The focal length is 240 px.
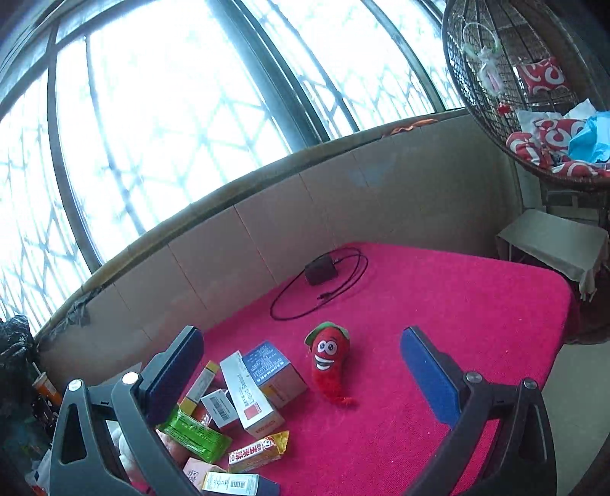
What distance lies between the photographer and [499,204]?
3.776 feet

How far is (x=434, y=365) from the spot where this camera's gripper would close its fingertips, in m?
0.080

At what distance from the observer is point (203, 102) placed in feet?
2.298

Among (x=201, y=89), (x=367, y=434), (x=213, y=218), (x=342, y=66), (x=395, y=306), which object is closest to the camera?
(x=367, y=434)

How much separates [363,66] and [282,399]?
1.414 metres

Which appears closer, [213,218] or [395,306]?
[395,306]

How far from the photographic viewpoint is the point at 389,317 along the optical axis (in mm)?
325

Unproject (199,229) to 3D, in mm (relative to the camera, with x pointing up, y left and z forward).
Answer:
(77, 258, 558)

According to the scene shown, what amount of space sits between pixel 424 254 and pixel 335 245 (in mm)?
311

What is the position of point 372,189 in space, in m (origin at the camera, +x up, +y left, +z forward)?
(0.227, -0.234, 0.724)

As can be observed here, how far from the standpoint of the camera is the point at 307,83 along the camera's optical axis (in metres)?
0.766

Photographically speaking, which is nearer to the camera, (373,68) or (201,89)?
(201,89)

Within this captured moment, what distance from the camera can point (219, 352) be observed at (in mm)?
461

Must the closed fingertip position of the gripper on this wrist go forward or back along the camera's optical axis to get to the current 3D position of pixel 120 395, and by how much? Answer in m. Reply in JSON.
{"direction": "back", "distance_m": 0.080}

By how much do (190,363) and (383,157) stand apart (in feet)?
2.707

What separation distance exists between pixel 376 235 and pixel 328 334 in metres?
0.531

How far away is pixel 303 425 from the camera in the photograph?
22.1cm

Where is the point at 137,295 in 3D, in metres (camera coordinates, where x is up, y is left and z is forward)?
(-0.096, 0.435, 0.511)

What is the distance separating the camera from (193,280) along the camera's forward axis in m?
0.564

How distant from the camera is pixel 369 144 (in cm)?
70.5

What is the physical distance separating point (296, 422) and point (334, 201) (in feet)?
1.921

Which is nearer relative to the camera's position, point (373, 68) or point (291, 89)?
point (291, 89)

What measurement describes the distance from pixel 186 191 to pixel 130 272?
1.184 feet

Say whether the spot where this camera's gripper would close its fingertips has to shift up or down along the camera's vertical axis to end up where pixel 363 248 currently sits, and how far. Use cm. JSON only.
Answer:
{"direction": "up", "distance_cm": 6.3}

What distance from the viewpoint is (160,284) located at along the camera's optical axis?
1.749ft

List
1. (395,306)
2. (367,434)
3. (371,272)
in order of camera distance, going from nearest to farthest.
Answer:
(367,434) → (395,306) → (371,272)

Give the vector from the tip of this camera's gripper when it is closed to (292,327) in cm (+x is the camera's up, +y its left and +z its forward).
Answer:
(-9.2, 1.7, 29.9)
